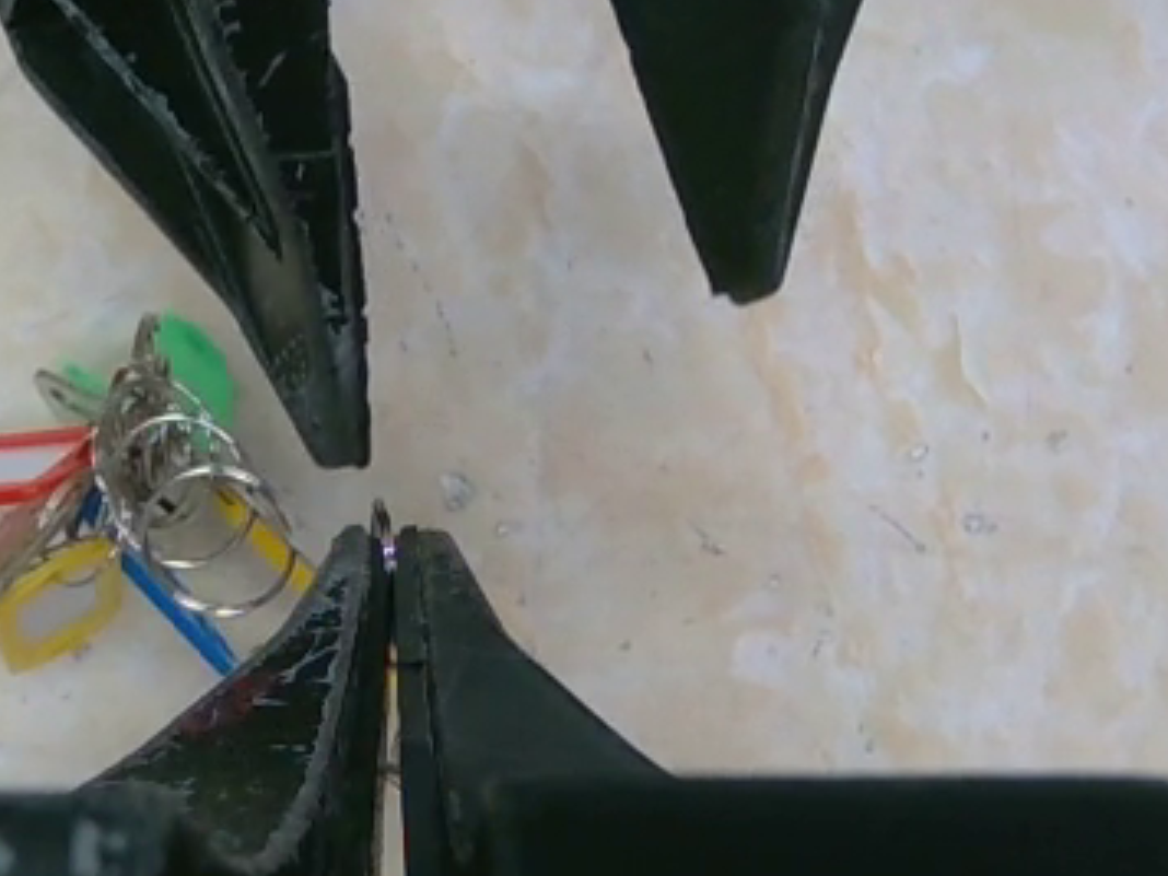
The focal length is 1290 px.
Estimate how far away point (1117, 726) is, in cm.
33.9
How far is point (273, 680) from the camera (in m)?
0.097
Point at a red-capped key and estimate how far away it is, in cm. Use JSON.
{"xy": [1, 470], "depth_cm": 26.5}
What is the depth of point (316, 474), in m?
0.289
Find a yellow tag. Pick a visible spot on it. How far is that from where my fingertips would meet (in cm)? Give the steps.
Where the fingertips would meet: at (403, 559), depth ≈ 14.9 cm
Yellow tag: at (54, 611), depth ≈ 26.5 cm
Forward = object depth - fingertip depth = 26.5 - 14.9 = 11.6 cm
Right of the fingertips ≈ -7.5 cm
Down from the fingertips ≈ 2.7 cm
Straight-line distance = √(forward² + right² + down²) = √(11.6² + (-7.5)² + 2.7²) = 14.1 cm
